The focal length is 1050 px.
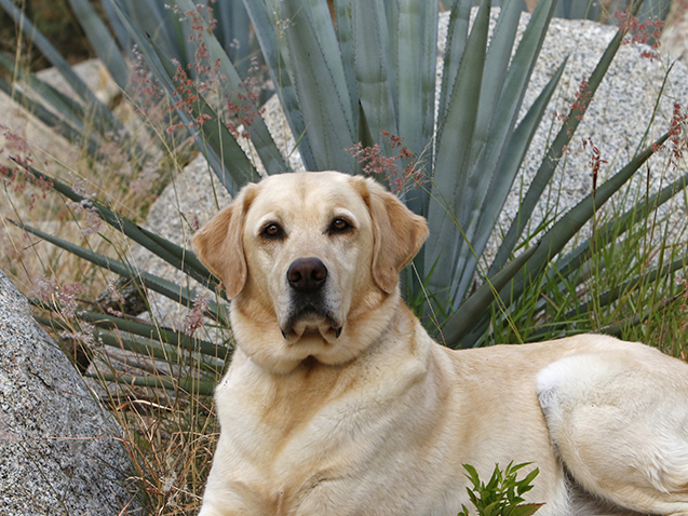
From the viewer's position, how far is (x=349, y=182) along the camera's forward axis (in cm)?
324

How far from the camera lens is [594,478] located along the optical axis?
10.9 ft

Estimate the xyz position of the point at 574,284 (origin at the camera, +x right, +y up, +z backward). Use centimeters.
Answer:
(92, -11, -418)

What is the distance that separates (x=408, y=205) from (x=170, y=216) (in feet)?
5.95

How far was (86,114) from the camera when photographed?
7.20 meters

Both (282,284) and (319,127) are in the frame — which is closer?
(282,284)

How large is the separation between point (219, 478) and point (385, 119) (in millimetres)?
1747

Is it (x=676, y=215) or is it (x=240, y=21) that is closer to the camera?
(x=676, y=215)

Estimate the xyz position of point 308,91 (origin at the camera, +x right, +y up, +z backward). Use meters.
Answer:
(-0.14, 0.64, -4.06)

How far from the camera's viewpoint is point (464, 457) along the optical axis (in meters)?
3.27

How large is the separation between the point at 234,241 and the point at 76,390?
0.83 metres

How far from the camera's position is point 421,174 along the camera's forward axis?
13.0 ft

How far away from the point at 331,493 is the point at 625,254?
1811 millimetres

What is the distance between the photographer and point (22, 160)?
380 centimetres

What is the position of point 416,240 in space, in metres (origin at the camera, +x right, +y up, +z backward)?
(0.23, 0.06, -3.28)

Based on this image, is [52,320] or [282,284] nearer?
[282,284]

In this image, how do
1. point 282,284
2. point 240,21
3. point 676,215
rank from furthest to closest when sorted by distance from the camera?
point 240,21, point 676,215, point 282,284

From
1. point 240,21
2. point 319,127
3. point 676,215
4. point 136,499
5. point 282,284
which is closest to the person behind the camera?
point 282,284

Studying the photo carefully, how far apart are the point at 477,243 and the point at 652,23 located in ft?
3.48

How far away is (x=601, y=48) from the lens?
566 centimetres

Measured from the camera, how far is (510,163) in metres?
4.32

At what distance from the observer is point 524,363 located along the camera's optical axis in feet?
11.6

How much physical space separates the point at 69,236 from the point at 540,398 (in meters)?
3.01
